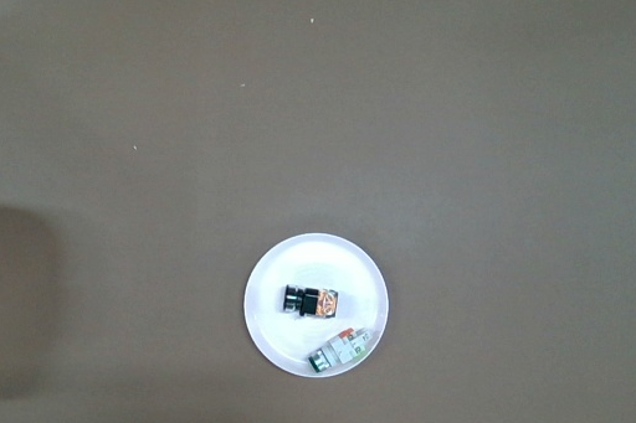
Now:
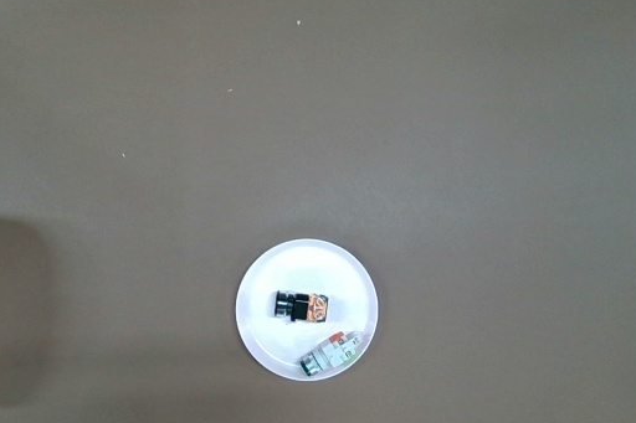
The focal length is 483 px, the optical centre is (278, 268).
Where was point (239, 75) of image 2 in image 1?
[251, 70]
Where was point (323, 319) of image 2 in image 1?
[333, 314]
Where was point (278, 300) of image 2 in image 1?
[287, 295]
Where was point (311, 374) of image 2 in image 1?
[319, 370]
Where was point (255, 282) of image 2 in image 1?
[264, 276]
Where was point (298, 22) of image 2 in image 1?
[312, 20]
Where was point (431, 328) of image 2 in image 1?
[442, 326]
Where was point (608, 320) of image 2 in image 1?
[621, 321]
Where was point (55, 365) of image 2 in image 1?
[59, 357]
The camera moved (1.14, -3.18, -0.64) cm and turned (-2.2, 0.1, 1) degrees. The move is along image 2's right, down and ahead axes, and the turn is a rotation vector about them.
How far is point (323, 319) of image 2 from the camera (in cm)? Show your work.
In image 1: (333, 314)
Lens distortion: small
Corrected for the turn = (333, 314) rotated by (2.2, -0.1, -1) degrees = (333, 294)
Shift in y = 294 - 319 = -25 px
Pixels from centre = 294 - 268 = 26 px
Depth = (focal length * move down - pixels from centre * move ahead) / shift = (483 * (-3.18) - 26 * (-0.64)) / (-25) = (-1535.94 - (-16.64)) / (-25) = -1519.3 / (-25) = 60.8 cm
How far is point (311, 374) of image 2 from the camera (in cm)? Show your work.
In image 1: (319, 370)
Lens distortion: small
Corrected for the turn = (319, 370) rotated by (2.2, -0.1, -1) degrees = (319, 350)
Shift in y = 350 - 374 = -24 px
Pixels from centre = 350 - 268 = 82 px
Depth = (focal length * move down - pixels from centre * move ahead) / shift = (483 * (-3.18) - 82 * (-0.64)) / (-24) = (-1535.94 - (-52.48)) / (-24) = -1483.46 / (-24) = 61.8 cm
